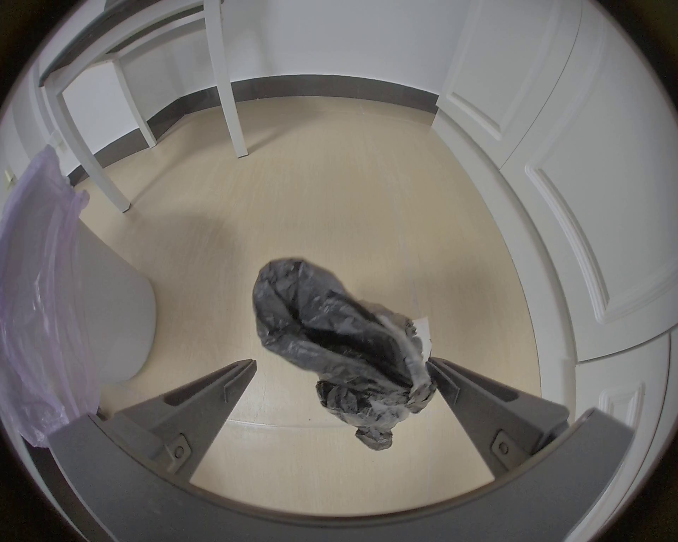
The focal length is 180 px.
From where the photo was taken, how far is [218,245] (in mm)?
252

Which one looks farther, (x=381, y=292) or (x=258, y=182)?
(x=258, y=182)

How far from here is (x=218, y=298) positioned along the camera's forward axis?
8.64 inches

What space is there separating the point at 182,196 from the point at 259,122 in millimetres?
344

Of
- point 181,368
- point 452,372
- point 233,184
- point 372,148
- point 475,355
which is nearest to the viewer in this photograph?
point 452,372

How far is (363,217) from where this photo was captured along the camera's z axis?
29.6 cm

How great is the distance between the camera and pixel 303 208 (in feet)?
0.966

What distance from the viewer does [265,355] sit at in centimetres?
19.8

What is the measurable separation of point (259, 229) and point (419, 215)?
0.278 m

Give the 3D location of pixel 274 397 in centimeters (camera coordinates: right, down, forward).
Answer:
(-7.3, 14.5, 17.8)

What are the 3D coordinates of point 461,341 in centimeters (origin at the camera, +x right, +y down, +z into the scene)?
(17.6, 10.0, 22.1)

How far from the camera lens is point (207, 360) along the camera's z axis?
0.185 meters

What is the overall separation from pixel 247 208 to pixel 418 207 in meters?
0.313

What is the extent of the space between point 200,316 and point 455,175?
609mm

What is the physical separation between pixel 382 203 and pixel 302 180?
15.7 cm

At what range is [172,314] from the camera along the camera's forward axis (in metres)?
0.202

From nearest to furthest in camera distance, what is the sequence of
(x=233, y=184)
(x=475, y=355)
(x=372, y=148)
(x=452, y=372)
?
(x=452, y=372) → (x=475, y=355) → (x=233, y=184) → (x=372, y=148)

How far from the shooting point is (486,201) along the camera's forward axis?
1.152ft

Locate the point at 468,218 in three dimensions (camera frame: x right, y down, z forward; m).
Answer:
(0.273, -0.110, 0.327)

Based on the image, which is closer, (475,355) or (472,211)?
(475,355)

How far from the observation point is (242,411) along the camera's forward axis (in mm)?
166

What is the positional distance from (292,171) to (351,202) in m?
0.143

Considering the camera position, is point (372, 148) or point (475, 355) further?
point (372, 148)
